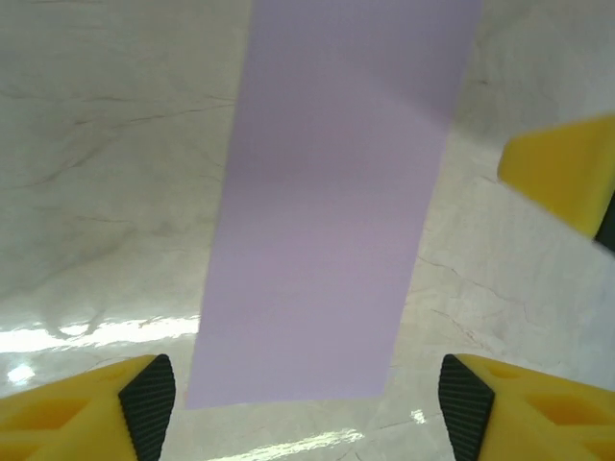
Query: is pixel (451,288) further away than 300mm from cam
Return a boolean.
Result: False
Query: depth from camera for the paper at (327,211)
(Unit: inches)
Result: About 6.2in
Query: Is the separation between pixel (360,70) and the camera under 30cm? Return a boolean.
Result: True
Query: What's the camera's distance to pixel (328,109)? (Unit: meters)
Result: About 0.147m
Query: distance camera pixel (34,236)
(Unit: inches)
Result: About 4.4in
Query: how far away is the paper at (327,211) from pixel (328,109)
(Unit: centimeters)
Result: About 4.1cm
